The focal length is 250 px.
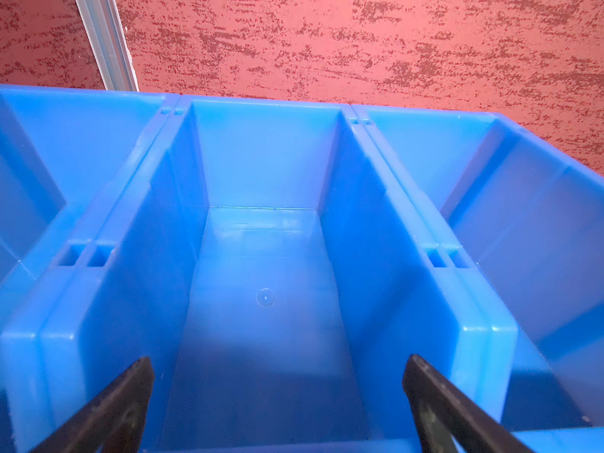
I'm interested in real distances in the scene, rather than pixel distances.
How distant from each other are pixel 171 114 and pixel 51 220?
0.190 m

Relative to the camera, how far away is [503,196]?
0.264 m

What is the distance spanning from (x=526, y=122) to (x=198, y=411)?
54.8cm

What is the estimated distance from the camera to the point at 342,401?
0.566ft

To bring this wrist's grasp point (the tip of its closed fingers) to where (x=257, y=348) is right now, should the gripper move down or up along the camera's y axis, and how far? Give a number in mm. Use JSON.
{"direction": "down", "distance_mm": 35}

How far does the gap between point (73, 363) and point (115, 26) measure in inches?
17.22

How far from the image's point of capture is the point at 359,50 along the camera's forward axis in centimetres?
36.0

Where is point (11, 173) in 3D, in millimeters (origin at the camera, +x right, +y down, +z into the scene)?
(-263, -45, 204)

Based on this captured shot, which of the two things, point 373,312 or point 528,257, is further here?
point 528,257

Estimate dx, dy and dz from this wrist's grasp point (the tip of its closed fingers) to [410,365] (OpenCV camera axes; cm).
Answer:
(4.8, -0.4, 0.1)

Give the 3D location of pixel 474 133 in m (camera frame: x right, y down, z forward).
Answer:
(0.170, -0.087, 0.272)

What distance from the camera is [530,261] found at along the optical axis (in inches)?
9.33

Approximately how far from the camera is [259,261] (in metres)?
0.248

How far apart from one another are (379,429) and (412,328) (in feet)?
0.225

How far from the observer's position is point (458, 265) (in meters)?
0.123

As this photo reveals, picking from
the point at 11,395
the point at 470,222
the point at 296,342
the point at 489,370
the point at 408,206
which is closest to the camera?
the point at 11,395

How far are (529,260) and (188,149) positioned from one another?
0.995 ft

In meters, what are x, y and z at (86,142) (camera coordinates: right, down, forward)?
(-0.211, -0.077, 0.228)

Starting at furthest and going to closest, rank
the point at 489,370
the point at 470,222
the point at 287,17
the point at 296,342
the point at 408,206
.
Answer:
the point at 287,17 > the point at 470,222 > the point at 296,342 > the point at 408,206 > the point at 489,370

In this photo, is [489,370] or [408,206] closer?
[489,370]

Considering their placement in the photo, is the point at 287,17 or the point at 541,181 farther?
the point at 287,17

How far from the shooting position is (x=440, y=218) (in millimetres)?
144

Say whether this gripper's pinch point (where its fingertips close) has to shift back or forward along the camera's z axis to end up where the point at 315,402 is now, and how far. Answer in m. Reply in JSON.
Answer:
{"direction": "forward", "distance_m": 0.075}

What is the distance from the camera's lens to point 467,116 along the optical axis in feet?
0.860

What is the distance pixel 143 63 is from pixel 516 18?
50.6 centimetres

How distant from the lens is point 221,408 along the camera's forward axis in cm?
15.8

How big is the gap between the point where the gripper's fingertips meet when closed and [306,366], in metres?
0.101
